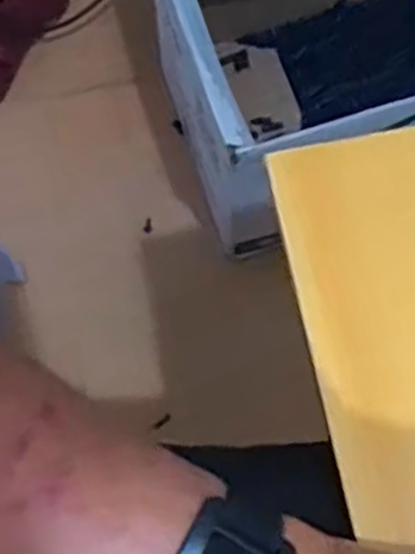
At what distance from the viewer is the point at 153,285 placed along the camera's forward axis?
927 millimetres

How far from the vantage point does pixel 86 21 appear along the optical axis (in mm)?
990

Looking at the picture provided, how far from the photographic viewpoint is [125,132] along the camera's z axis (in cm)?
97.1

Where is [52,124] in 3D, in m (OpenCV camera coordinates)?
(-0.180, -0.179, 0.969)

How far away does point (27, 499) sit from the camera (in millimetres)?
263

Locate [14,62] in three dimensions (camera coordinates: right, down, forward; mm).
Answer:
(-219, -246, 944)

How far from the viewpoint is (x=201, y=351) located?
3.056 feet

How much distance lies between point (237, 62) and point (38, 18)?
0.24m

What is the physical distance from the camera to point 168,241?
3.004ft

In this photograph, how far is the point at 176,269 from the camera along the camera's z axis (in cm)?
92.3

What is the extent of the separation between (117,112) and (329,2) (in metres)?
0.29

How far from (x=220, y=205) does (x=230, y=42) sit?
0.29 metres

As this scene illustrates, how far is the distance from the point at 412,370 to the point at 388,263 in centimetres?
4.9

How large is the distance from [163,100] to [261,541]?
75.4cm

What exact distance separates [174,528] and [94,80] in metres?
0.77

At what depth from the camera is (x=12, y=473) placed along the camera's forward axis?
26.1 cm

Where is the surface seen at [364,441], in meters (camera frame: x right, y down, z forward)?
(0.067, 0.070, 0.355)

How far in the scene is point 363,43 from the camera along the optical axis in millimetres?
954
